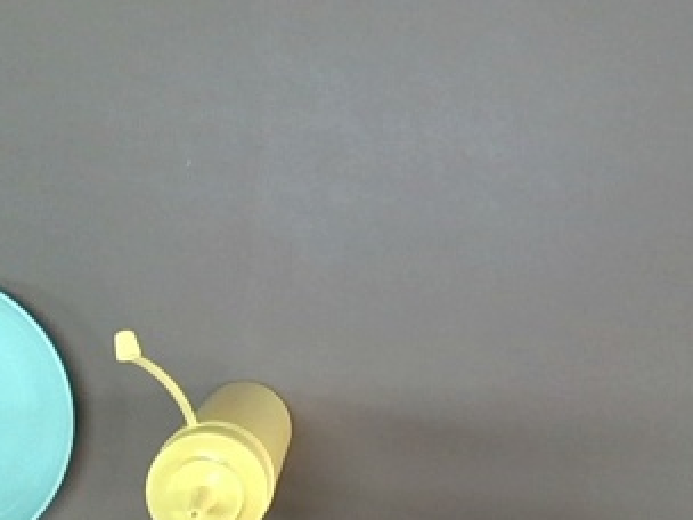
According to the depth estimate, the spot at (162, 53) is 60.4 cm from the camera.
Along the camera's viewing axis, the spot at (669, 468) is 59.2 cm out.
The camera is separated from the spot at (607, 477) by 59.4 cm.
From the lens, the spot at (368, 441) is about 60.0 cm away.
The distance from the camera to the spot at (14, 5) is 60.8 cm.
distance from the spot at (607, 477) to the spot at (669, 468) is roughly 4.3 cm
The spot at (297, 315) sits 60.2 cm from the camera.
